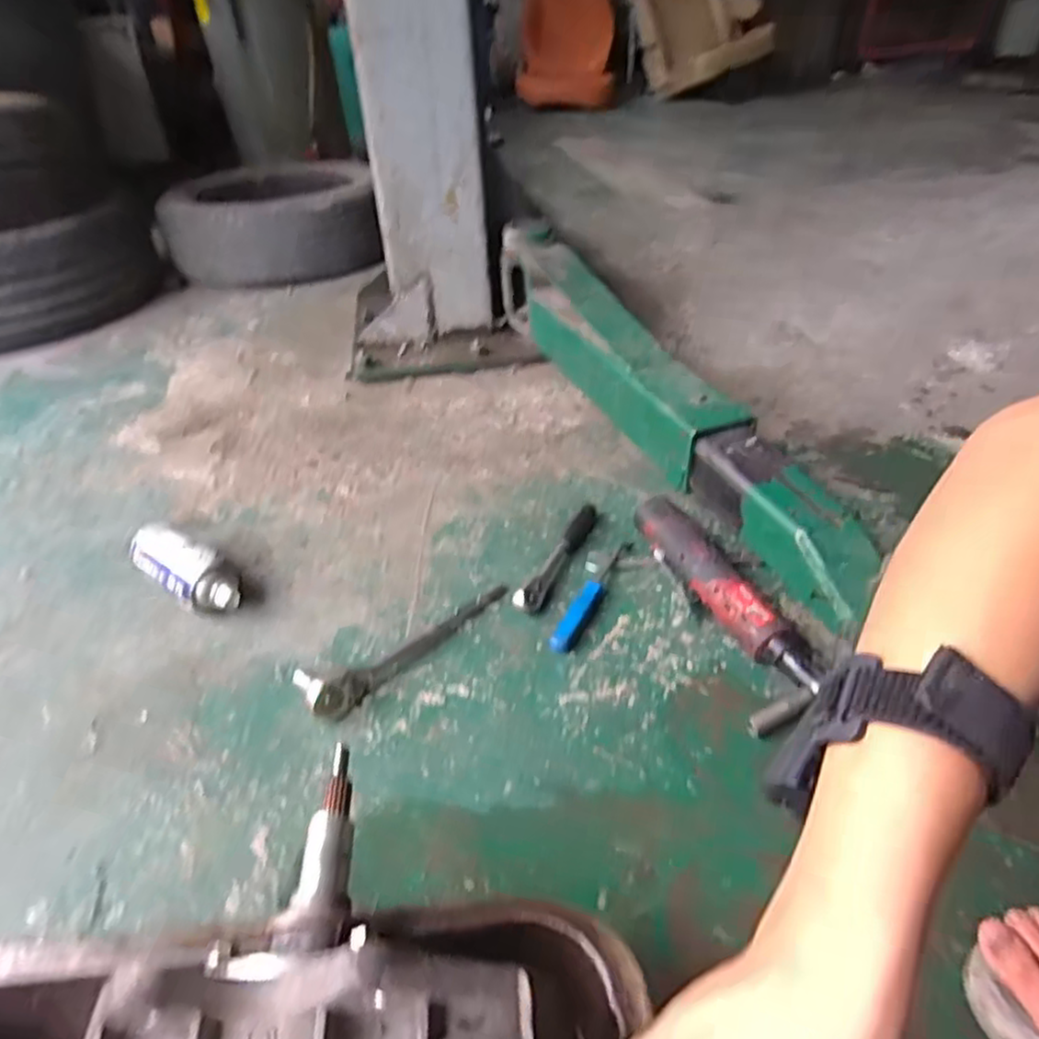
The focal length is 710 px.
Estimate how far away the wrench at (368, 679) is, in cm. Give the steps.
Edge pixels: (291, 680), (507, 591)
True span parallel to the image plane: about 23.9 cm
Span in pixels = sqrt((507 - 291)^2 + (680 - 591)^2) = 234 px
Depth = focal length * true span / span in pixels = 710 * 23.9 / 234 = 72.5 cm
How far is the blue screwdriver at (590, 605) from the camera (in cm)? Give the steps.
Edge pixels: (623, 543), (559, 653)
True span parallel to the image plane: about 13.9 cm
Span in pixels = sqrt((623 - 559)^2 + (653 - 543)^2) = 127 px
Depth = focal length * true span / span in pixels = 710 * 13.9 / 127 = 77.7 cm
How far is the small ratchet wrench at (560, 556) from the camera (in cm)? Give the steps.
Edge pixels: (598, 512), (521, 611)
True span parallel to the image plane: about 14.5 cm
Span in pixels = sqrt((598 - 521)^2 + (611 - 512)^2) = 125 px
Depth = focal length * true span / span in pixels = 710 * 14.5 / 125 = 82.4 cm
